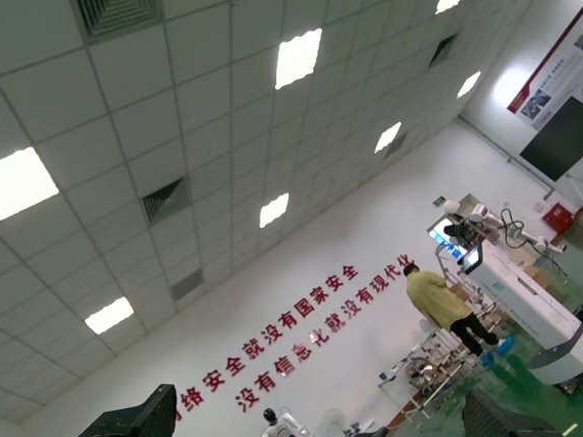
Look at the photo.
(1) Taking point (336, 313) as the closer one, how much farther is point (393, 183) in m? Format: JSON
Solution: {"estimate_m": 1.28}
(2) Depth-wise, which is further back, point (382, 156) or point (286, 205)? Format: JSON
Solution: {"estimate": "point (382, 156)"}
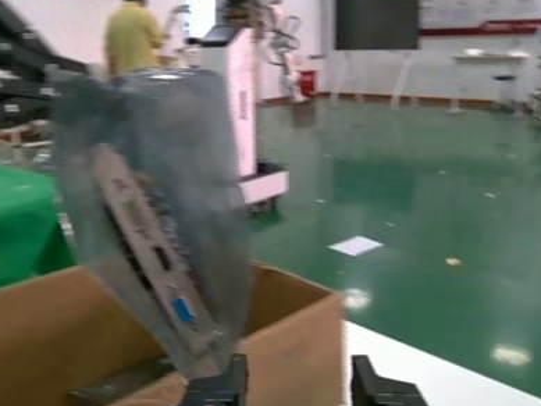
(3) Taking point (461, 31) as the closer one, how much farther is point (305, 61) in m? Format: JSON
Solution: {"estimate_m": 1.32}
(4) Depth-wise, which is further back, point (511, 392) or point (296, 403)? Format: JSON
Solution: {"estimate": "point (511, 392)"}
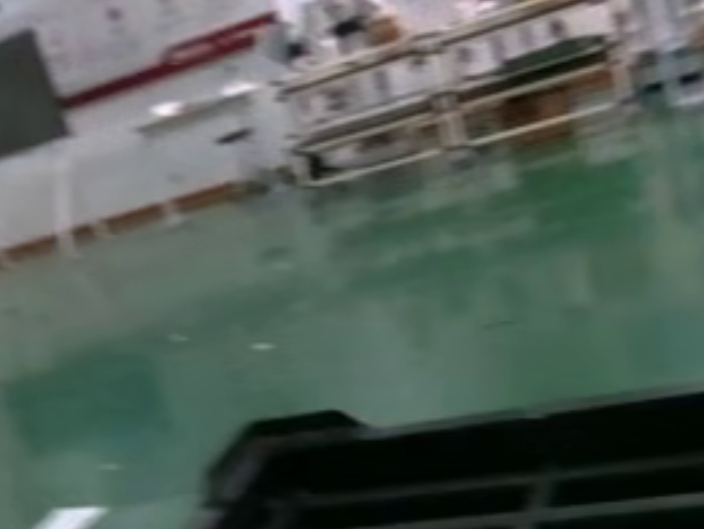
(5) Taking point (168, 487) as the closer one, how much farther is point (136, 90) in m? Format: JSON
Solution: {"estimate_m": 4.71}
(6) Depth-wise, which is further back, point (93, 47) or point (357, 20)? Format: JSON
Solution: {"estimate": "point (93, 47)"}
